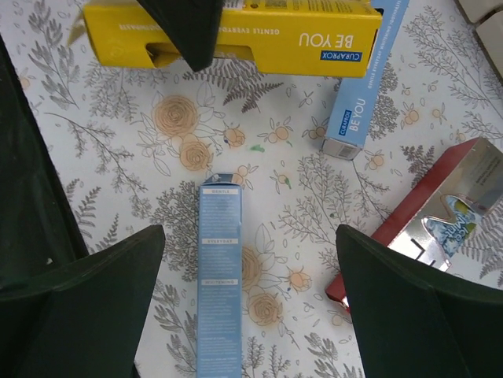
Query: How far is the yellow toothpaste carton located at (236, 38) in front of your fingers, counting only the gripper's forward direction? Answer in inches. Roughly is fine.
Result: 4 in or so.
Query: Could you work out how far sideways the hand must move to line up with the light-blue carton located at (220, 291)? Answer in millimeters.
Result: 22 mm left.
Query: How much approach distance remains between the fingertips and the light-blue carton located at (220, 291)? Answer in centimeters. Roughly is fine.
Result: Around 1 cm to go.
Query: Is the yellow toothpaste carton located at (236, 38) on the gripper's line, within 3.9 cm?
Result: no
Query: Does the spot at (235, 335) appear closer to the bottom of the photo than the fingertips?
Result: Yes.
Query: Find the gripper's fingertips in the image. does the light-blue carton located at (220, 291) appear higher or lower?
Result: In the image, the light-blue carton located at (220, 291) appears lower than the gripper's fingertips.
